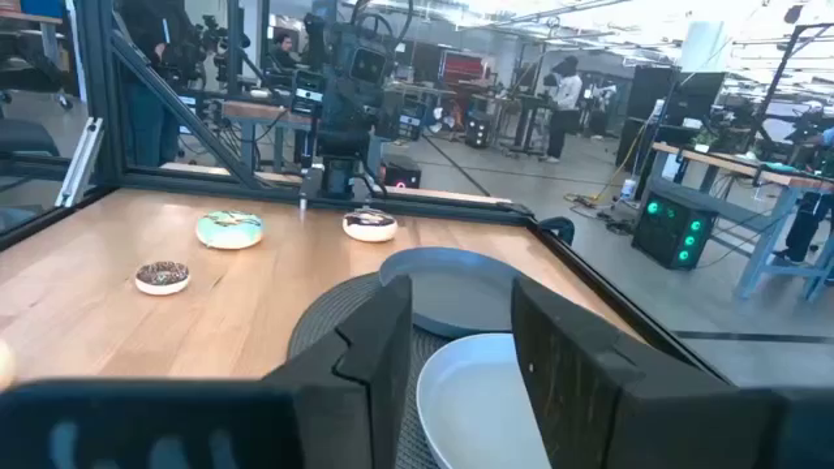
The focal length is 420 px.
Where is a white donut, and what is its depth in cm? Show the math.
Location: (369, 226)
Edge pixels: (343, 225), (396, 225)
Span in pixels = 396 - 343 = 53 px
Real span ≈ 8.1 cm
Depth = focal length × real span / span in pixels = 420 × 8.1 / 53 = 64.2 cm
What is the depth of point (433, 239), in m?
0.67
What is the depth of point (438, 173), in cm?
332.2
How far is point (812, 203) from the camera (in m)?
2.93
